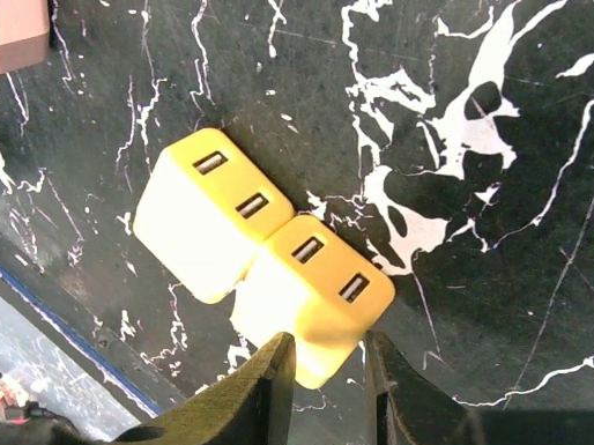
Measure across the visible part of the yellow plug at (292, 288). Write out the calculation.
Physical size ≈ 3.9 cm
Edges: (255, 258), (357, 341)
Size in the image = sqrt((357 - 255)^2 + (341 - 258)^2) = 132 px
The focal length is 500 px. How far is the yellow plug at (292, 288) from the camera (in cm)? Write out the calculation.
Depth = focal length * physical size / size in the image = 500 * 3.9 / 132 = 14.8 cm
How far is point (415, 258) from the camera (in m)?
0.148
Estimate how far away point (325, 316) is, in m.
0.147
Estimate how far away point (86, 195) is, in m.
0.238
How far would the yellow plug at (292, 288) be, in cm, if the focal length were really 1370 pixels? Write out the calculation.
Depth = focal length * physical size / size in the image = 1370 * 3.9 / 132 = 40.5 cm
